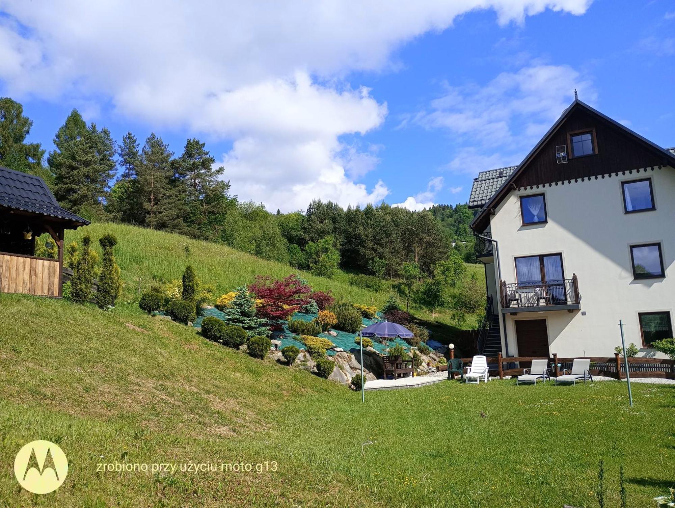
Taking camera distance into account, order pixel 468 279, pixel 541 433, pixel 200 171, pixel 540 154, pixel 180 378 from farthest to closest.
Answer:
pixel 200 171, pixel 468 279, pixel 540 154, pixel 180 378, pixel 541 433

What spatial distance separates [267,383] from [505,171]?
58.3 ft

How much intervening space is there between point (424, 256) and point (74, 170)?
35797mm

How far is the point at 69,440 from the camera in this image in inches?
212

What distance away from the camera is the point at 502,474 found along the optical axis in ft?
21.1

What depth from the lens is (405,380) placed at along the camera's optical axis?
1733 cm

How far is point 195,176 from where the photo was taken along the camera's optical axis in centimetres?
5100

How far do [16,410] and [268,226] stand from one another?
124 feet

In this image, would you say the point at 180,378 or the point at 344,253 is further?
the point at 344,253

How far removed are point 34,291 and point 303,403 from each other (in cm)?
839

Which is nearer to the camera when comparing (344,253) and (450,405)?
(450,405)

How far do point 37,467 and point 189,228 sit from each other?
1691 inches

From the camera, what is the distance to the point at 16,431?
526cm

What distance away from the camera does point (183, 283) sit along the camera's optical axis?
695 inches

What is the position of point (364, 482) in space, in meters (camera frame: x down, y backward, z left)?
(2.90, -6.14, -0.35)

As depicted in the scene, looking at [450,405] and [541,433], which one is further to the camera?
[450,405]

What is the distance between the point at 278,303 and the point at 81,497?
1414cm

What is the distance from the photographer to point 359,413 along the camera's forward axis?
11.7m

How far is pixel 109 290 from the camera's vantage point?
14891mm

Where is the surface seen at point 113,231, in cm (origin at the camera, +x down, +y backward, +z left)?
(-139, -3005, 1394)

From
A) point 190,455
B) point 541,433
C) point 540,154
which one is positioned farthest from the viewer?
point 540,154

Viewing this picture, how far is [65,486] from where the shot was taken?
453 cm

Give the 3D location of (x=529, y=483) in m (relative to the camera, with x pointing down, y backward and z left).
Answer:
(2.86, -6.02, -2.39)
